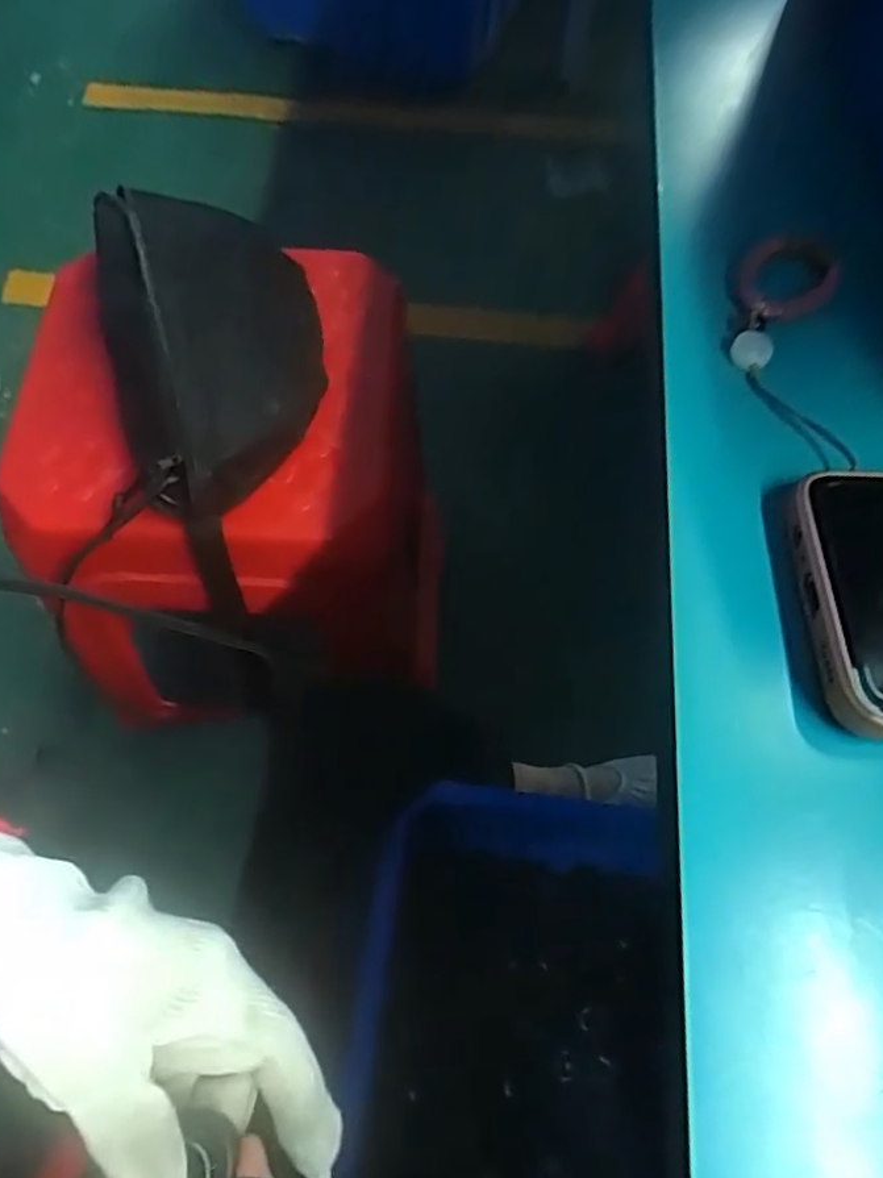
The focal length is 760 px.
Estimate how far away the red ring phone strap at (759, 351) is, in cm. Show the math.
Endpoints: (804, 237), (825, 468)
Real span ≈ 7.9 cm
Apparent span = √((825 − 804)² + (468 − 237)²) = 232 px
Depth = focal length × real span / apparent span = 760 × 7.9 / 232 = 25.9 cm
